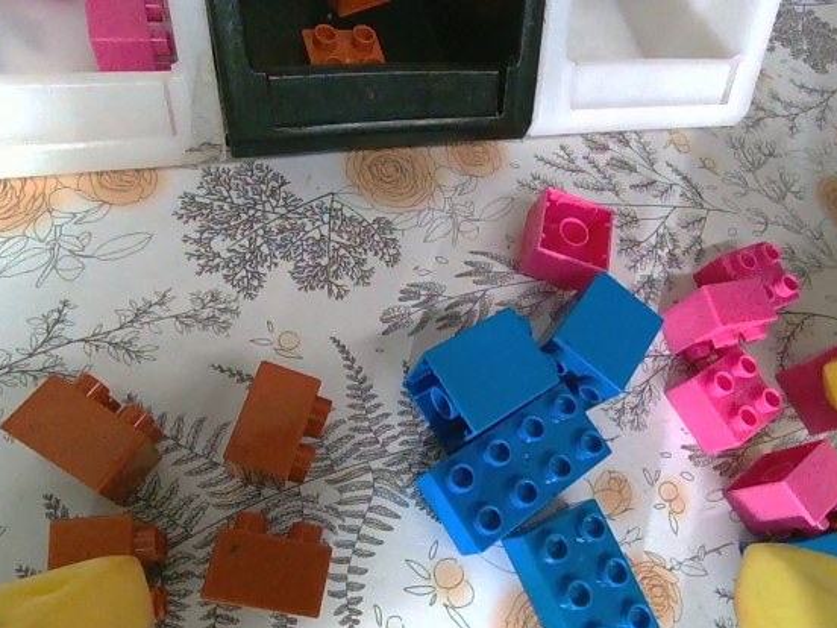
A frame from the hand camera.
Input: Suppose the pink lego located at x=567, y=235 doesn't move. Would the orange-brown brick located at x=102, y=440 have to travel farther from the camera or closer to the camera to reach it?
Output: farther
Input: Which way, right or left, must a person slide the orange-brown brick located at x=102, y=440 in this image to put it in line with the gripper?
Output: right
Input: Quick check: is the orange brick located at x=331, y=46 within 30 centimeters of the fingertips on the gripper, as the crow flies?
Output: yep
